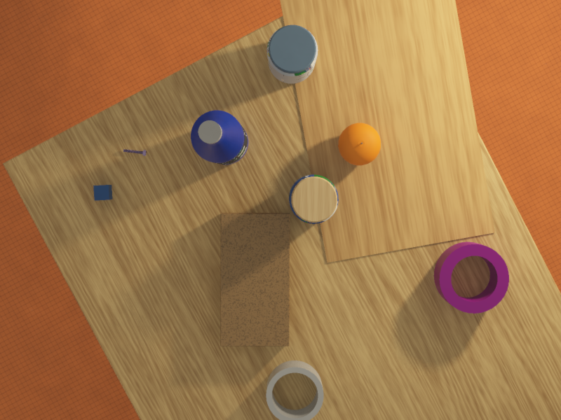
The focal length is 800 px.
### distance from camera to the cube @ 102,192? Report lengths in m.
1.32 metres

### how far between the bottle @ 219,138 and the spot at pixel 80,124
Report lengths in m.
0.40 metres

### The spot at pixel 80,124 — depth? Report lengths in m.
1.34 metres

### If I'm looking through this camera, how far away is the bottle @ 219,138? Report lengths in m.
1.04 metres

